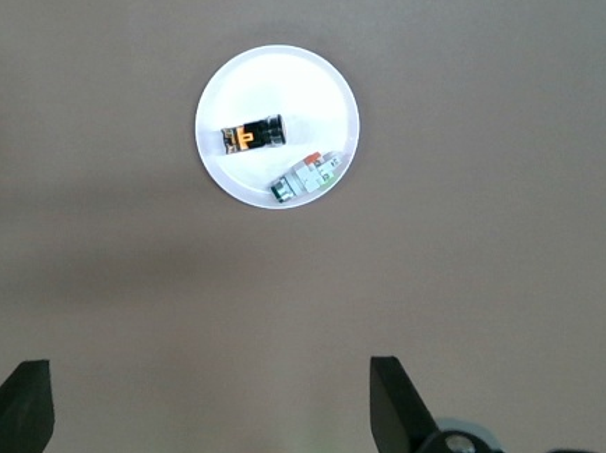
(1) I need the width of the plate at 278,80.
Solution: 18.5 cm
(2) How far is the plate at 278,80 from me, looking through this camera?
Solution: 61.3 cm
